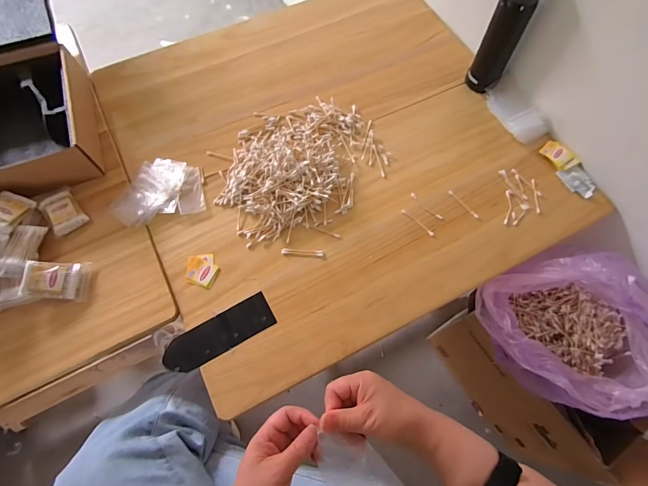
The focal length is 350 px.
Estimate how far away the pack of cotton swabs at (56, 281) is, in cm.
56.2
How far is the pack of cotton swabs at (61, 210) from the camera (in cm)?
61.5
